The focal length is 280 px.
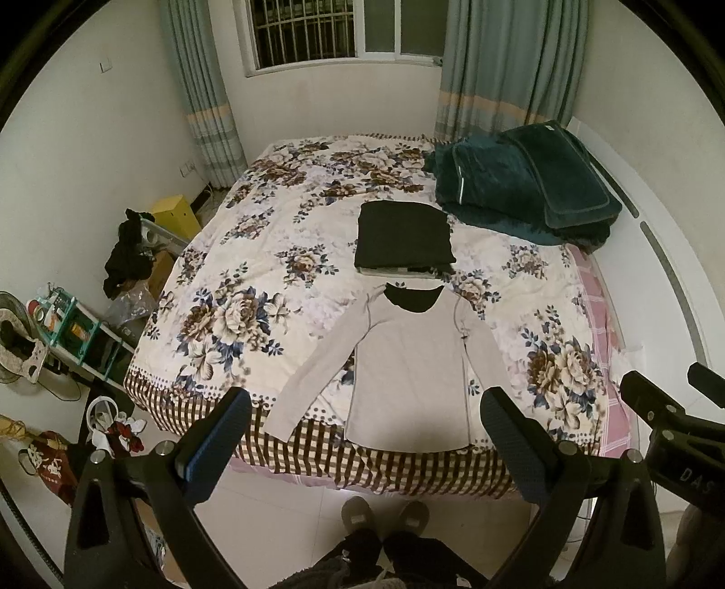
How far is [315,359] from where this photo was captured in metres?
0.718

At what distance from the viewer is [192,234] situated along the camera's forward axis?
1.603m

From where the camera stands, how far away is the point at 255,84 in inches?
53.22

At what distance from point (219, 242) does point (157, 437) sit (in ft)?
3.305

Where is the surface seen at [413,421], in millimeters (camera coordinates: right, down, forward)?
(121, 274, 623)

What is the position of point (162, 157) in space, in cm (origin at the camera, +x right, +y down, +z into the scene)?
(-144.1, -107.3, 138.7)

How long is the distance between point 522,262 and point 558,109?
1.224m

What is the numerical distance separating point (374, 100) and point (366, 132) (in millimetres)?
247

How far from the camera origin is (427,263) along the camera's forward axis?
78.9cm

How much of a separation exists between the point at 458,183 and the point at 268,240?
76.1cm

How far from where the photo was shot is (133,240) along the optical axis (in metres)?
1.118

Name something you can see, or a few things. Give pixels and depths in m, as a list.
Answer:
- light grey long-sleeved shirt [408,363]: 0.708 m
- folded black garment [403,236]: 0.815 m

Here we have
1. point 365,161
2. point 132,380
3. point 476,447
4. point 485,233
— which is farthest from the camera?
point 365,161

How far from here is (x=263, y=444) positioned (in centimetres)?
60.2

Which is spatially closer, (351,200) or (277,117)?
(351,200)

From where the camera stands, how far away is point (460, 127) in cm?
138.5

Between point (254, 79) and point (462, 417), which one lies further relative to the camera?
point (254, 79)

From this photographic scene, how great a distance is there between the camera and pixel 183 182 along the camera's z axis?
168.3 cm
